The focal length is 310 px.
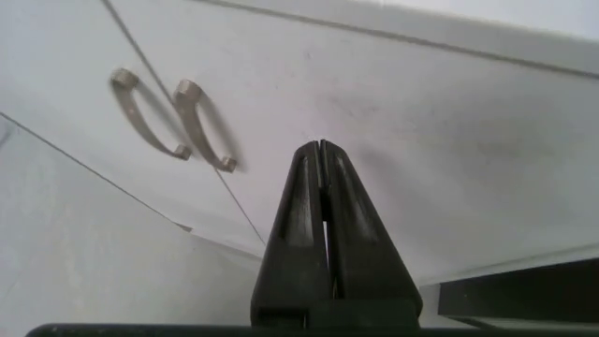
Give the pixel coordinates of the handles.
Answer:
(134, 117)

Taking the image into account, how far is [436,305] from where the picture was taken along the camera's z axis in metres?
0.80

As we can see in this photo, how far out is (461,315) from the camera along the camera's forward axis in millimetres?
675

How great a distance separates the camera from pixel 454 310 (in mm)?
715

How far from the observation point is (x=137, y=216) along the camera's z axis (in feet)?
2.69
